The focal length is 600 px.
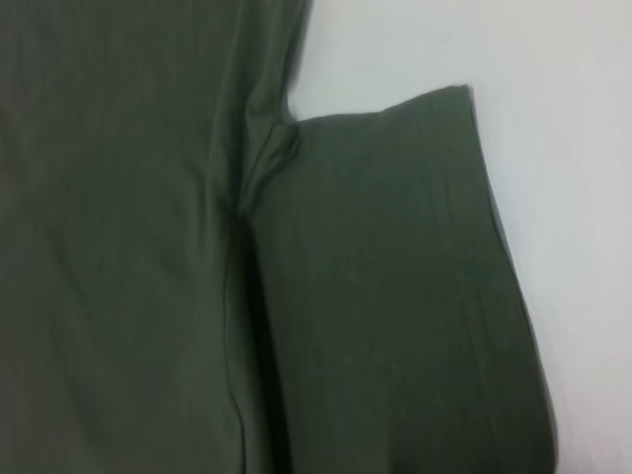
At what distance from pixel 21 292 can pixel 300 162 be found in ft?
0.582

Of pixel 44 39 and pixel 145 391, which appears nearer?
pixel 145 391

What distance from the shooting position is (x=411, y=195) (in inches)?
9.25

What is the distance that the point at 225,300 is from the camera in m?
0.254

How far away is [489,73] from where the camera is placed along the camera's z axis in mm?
232

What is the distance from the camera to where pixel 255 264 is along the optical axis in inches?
9.94

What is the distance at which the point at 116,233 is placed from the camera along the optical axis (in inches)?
11.83

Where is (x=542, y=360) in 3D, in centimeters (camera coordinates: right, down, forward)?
(7.4, 4.1, 20.2)

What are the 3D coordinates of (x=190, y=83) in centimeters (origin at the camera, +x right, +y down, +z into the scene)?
(-6.5, -7.7, 29.9)

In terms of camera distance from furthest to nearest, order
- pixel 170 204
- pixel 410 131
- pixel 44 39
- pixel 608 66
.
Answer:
pixel 44 39 → pixel 170 204 → pixel 410 131 → pixel 608 66

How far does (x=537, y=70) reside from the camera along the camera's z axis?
0.223 meters

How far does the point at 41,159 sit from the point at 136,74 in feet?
0.251

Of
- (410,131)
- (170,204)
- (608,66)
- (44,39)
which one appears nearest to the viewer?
(608,66)

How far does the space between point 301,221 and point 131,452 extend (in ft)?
0.420

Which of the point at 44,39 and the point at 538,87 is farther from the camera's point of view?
the point at 44,39

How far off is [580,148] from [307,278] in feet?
0.366

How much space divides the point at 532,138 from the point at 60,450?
253mm

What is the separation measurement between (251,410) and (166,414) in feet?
0.155

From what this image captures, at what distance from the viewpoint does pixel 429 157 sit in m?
0.235

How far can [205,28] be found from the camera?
0.301m

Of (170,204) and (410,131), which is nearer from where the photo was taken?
(410,131)

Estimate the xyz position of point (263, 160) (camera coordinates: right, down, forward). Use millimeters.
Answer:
(-26, -34, 261)

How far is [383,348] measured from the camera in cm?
22.4
